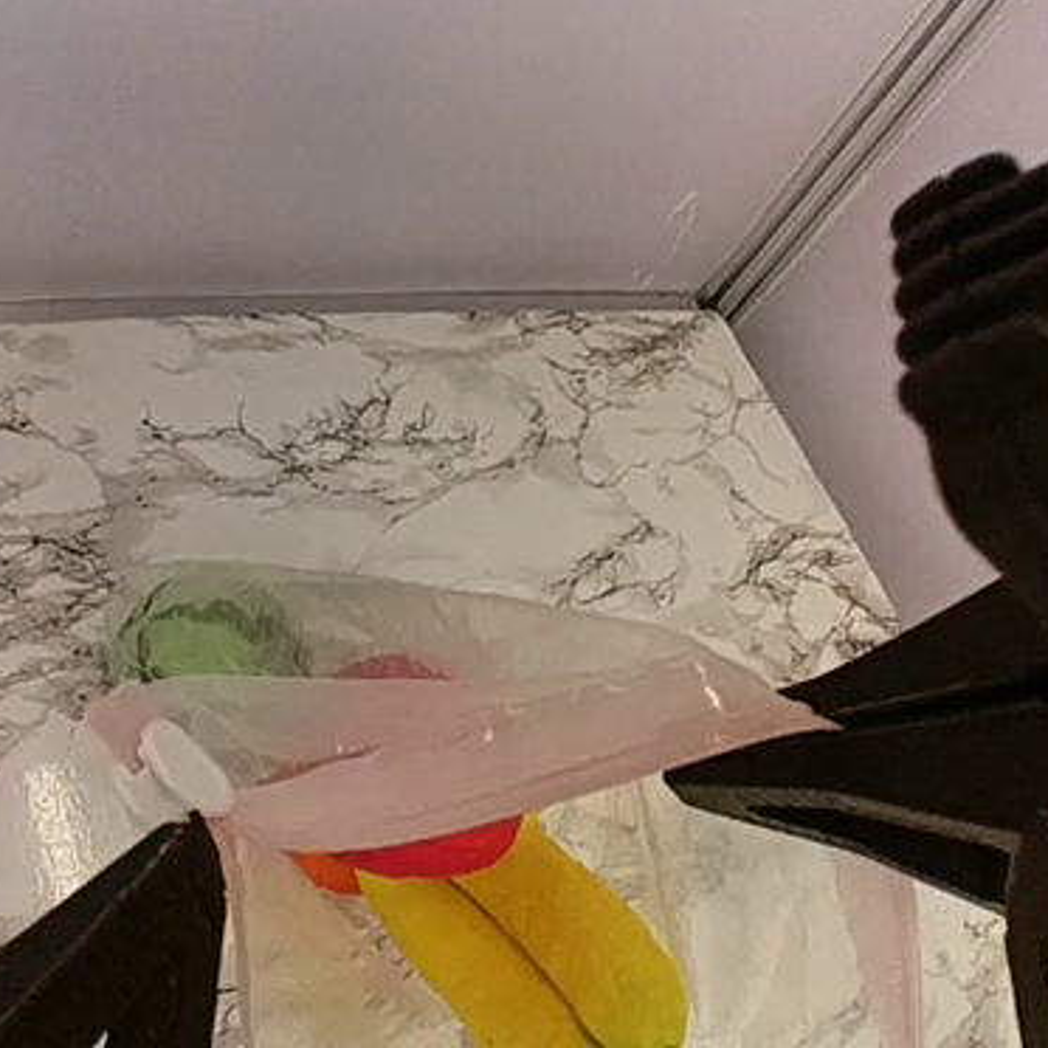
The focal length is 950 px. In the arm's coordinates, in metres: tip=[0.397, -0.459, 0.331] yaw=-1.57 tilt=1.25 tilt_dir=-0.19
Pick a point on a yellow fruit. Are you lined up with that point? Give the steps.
Yellow fruit: at (514, 990)
Spot straight below the gripper: (219, 1027)
Error right in the picture ≈ 0.065 m
Error up in the picture ≈ 0.014 m
Picture right, in the arm's axes = (cos(yaw), sin(yaw)) = (cos(-1.57), sin(-1.57)) = (0.001, -1.000)
Picture up, in the arm's axes = (-sin(yaw), cos(yaw)) = (1.000, 0.001)
Move = error right * picture right + error up * picture up = 0.065 * (0.001, -1.000) + 0.014 * (1.000, 0.001) = (0.014, -0.065) m
Goal = tip + move = (0.397, -0.459) + (0.014, -0.065) = (0.411, -0.524) m
Distance to move = sqrt(0.014^2 + (-0.065)^2) = 0.066 m
Lined up (within 0.02 m)? 0.066 >= 0.02, so no
